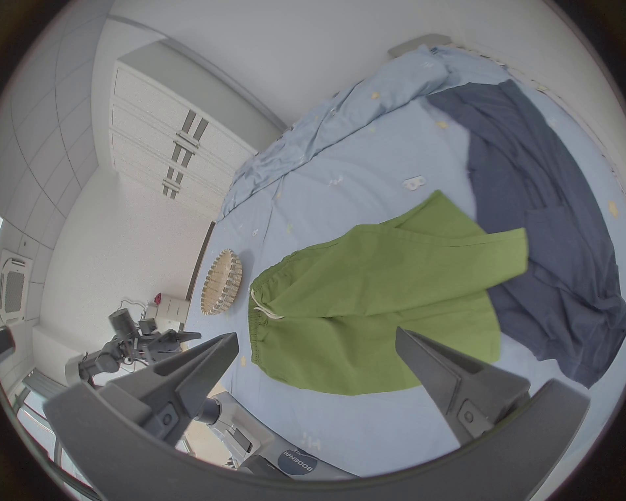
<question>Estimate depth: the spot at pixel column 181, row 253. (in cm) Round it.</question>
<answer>253 cm</answer>
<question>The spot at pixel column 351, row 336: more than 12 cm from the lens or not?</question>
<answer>yes</answer>
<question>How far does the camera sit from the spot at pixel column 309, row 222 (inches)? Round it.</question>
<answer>19 in</answer>
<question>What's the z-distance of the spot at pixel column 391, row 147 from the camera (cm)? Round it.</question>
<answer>38 cm</answer>
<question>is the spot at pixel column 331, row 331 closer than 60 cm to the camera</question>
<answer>yes</answer>
